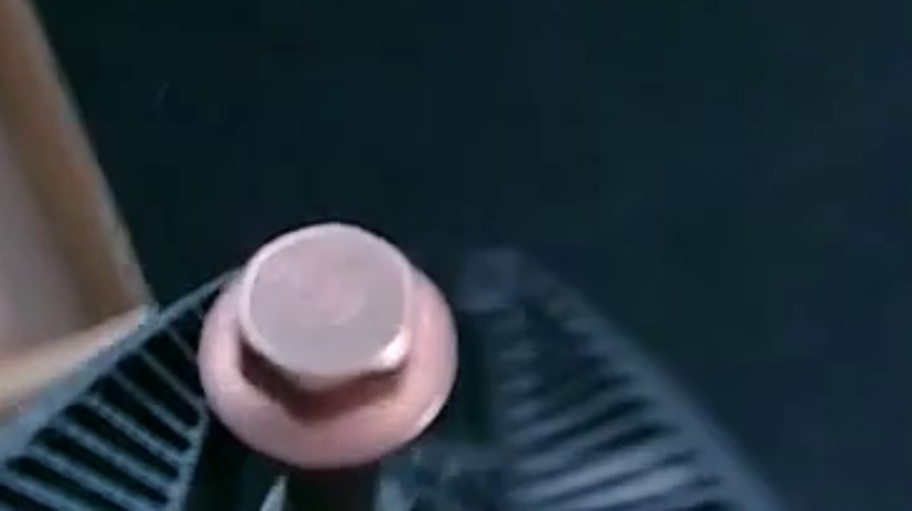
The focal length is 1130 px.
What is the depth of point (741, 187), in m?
0.422
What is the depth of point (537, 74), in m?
0.428
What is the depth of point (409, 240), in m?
0.361
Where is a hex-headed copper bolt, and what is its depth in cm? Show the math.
Position in the image: (328, 343)
Endpoints: (203, 343), (412, 438)
Size in the image = √((412 - 203)² + (438 - 343)²) = 230 px
Physical size ≈ 2.1 cm
Distance = focal length · physical size / size in the image = 1130 · 2.1 / 230 = 10.3 cm
